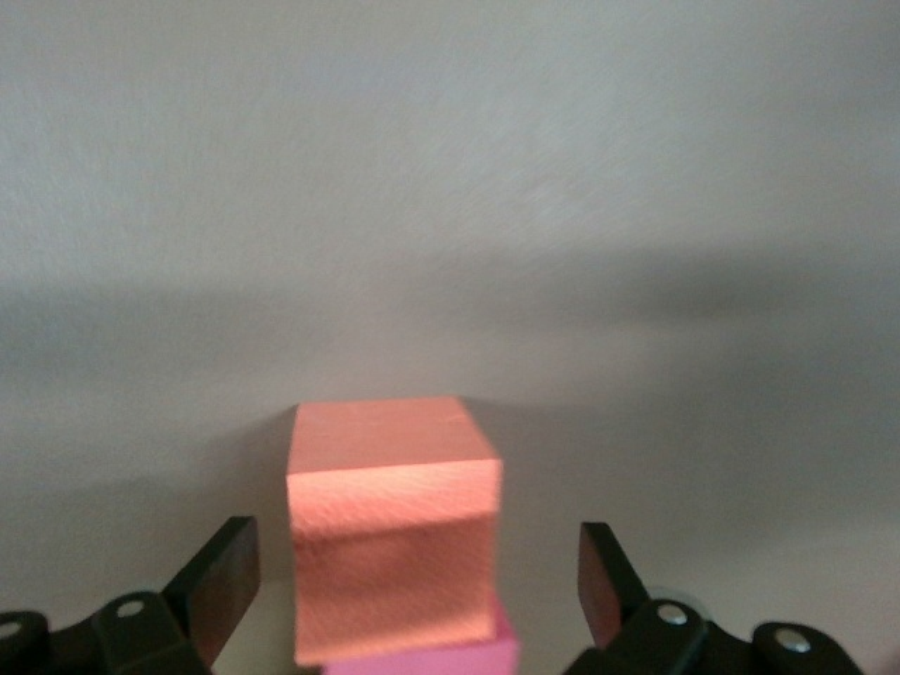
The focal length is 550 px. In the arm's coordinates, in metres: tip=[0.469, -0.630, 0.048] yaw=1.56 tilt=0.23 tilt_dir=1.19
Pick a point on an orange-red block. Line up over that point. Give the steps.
Orange-red block: pixel (395, 540)
Spot straight below the gripper: (420, 549)
Gap right in the picture ≈ -0.009 m
Gap up in the picture ≈ 0.014 m
Picture right, in the arm's axes = (cos(yaw), sin(yaw)) = (cos(1.56), sin(1.56)) = (0.011, 1.000)
Picture up, in the arm's axes = (-sin(yaw), cos(yaw)) = (-1.000, 0.011)
Move = gap right * picture right + gap up * picture up = -0.009 * (0.011, 1.000) + 0.014 * (-1.000, 0.011) = (-0.014, -0.009) m
Target = tip + move = (0.469, -0.630) + (-0.014, -0.009) = (0.455, -0.639) m
Length of the move = sqrt((-0.014)^2 + (-0.009)^2) = 0.017 m
Already lined up (within 0.02 m)? 0.017 < 0.02, so yes
